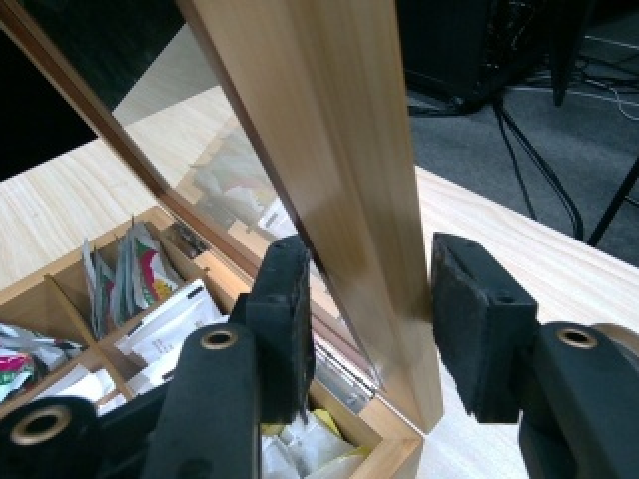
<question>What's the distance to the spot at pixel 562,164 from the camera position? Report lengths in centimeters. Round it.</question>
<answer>It's roughly 141 centimeters from the lens.</answer>
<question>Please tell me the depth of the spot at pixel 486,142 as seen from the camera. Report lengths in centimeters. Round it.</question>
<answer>Looks like 153 centimeters.</answer>
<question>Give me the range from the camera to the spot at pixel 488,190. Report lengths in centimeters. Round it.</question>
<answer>Looks like 135 centimeters.</answer>
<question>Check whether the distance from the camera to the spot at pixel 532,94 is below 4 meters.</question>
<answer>Yes</answer>
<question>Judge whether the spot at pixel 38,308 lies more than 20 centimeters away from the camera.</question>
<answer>Yes</answer>
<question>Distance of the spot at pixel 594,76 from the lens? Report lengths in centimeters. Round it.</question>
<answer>Somewhere near 177 centimeters.</answer>
